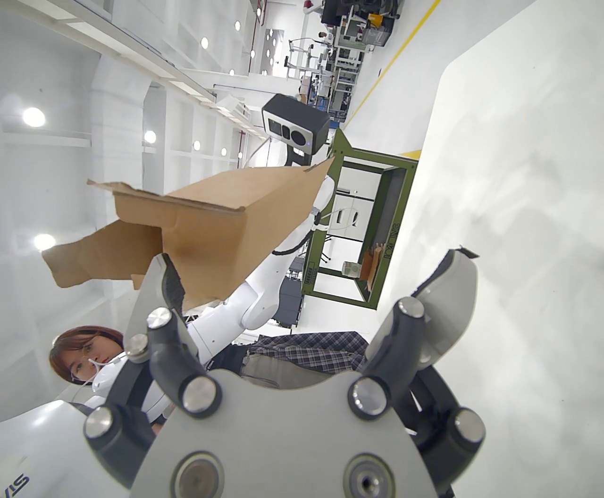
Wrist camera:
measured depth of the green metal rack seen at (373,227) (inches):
47.1
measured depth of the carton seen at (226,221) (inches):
5.4
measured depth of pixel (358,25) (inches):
113.4
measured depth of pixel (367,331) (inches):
77.3
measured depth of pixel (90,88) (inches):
131.9
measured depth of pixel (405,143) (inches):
73.5
